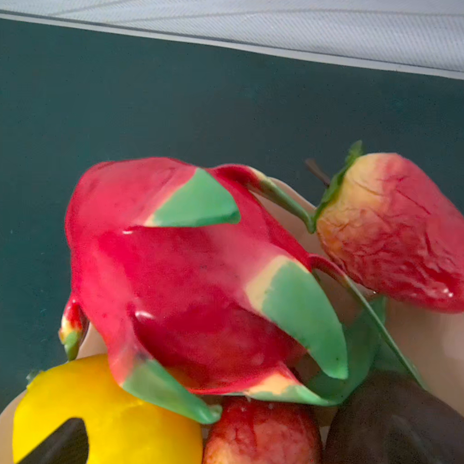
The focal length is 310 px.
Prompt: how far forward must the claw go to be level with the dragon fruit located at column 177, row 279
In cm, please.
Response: approximately 2.4 cm

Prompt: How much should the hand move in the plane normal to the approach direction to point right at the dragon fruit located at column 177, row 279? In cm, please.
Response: left by 1.6 cm, then up by 3.8 cm

